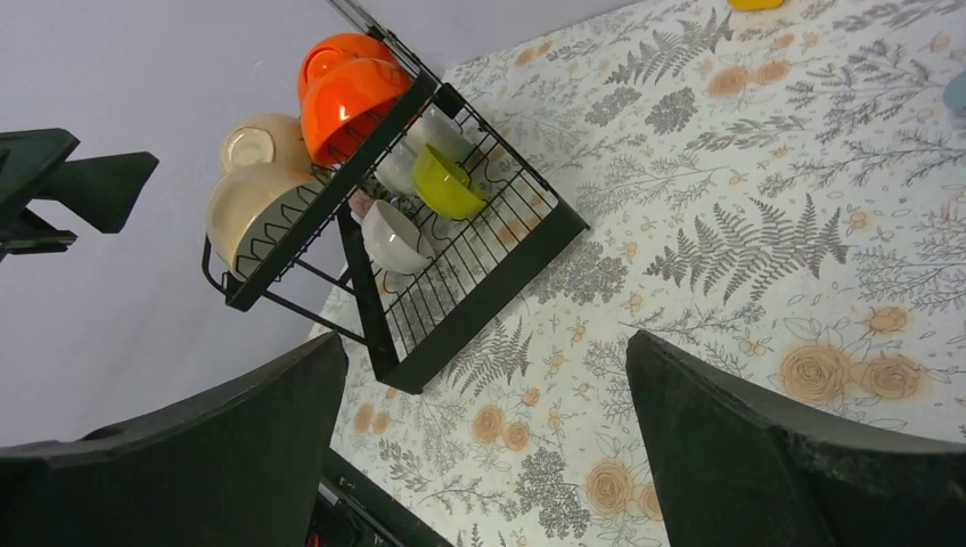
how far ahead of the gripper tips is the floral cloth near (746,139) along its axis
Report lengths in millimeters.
approx. 309 millimeters

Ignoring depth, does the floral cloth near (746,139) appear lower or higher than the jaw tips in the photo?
higher

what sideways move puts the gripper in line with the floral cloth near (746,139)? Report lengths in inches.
9.5 inches right

